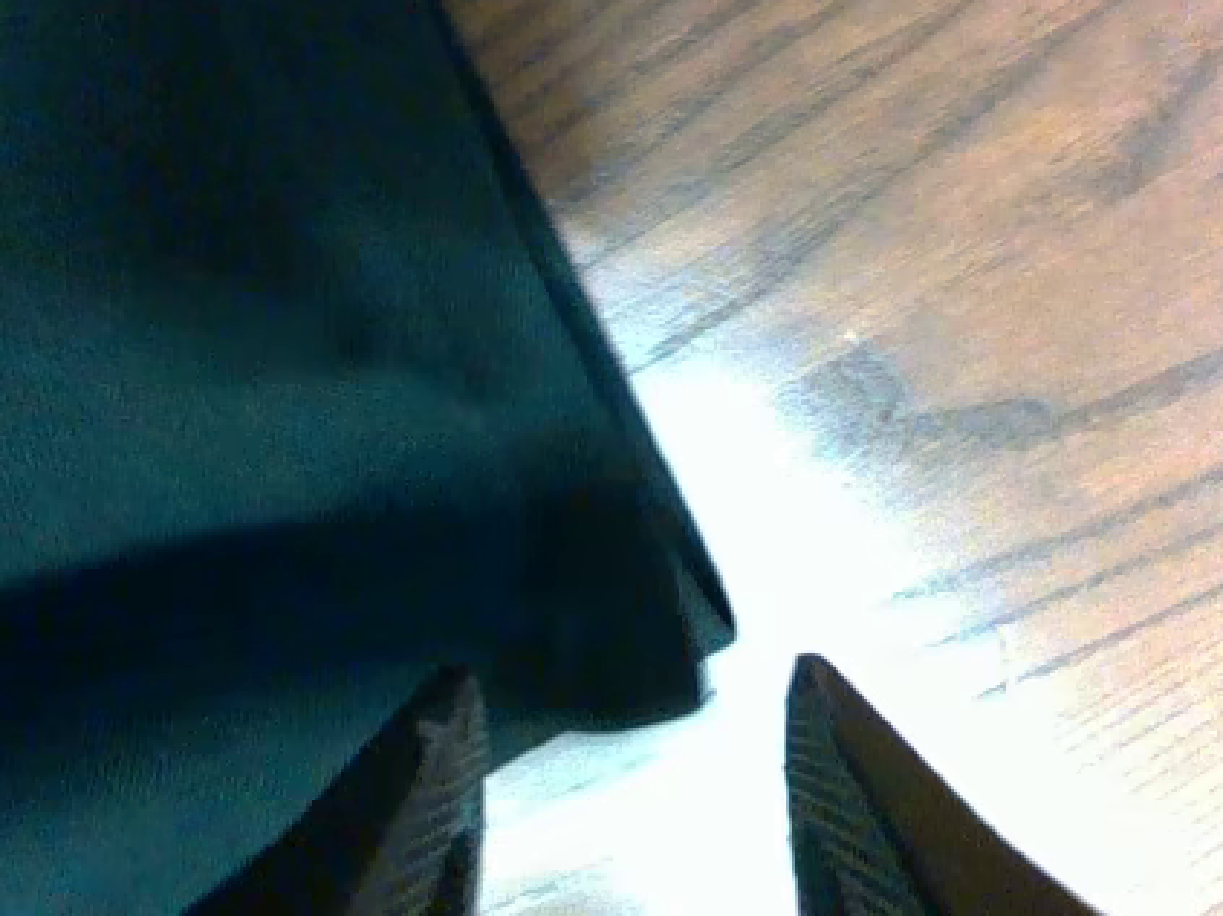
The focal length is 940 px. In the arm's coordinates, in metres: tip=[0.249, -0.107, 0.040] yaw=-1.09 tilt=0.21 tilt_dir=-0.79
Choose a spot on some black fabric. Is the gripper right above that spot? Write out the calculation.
Black fabric: at (189, 458)
Spot straight below the gripper: (558, 494)
Offset right in the image ~ -0.052 m
Offset up in the image ~ 0.010 m
Image right, in the arm's axes = (cos(yaw), sin(yaw)) = (cos(-1.09), sin(-1.09)) = (0.462, -0.887)
Image up, in the arm's axes = (-sin(yaw), cos(yaw)) = (0.887, 0.462)
Move = offset right * image right + offset up * image up = -0.052 * (0.462, -0.887) + 0.010 * (0.887, 0.462) = (-0.015, 0.051) m
Target = tip + move = (0.249, -0.107) + (-0.015, 0.051) = (0.234, -0.056) m
Length of the move = sqrt((-0.015)**2 + 0.051**2) = 0.053 m
Lined up (within 0.02 m)? 0.053 >= 0.02, so no
